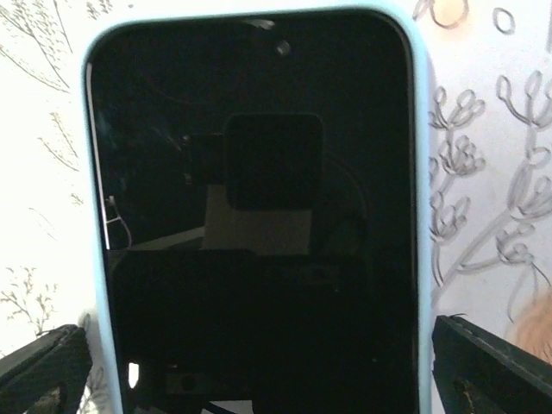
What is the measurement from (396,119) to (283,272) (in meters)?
0.047

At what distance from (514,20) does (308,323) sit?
0.294 feet

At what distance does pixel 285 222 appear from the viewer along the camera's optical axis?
93mm

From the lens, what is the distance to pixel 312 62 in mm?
89

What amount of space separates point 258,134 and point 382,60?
3.4 centimetres

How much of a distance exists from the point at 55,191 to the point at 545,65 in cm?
12.4

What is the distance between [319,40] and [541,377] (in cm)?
8.0

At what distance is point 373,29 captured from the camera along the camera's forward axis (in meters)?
0.089

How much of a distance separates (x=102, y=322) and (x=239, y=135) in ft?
0.196

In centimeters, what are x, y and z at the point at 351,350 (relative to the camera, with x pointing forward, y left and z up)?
(9.8, -2.0, -3.8)

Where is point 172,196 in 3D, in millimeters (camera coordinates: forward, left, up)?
(90, 26, 3)

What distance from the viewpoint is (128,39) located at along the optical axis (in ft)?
0.279

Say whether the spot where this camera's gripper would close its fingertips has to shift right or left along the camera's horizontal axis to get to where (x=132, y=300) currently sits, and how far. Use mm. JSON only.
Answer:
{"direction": "left", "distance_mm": 34}

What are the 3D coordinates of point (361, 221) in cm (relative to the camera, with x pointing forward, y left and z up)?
(9.4, -2.1, -0.4)

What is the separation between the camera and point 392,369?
100 millimetres

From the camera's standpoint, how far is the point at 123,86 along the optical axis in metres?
0.086

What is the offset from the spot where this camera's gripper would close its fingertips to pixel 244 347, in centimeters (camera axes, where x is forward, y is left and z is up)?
(0.1, 0.5, -0.2)

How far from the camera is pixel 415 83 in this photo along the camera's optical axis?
92 millimetres

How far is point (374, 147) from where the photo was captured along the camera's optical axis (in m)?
0.092

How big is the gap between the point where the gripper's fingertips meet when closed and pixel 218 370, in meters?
0.014

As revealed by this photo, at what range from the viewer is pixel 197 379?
0.096m
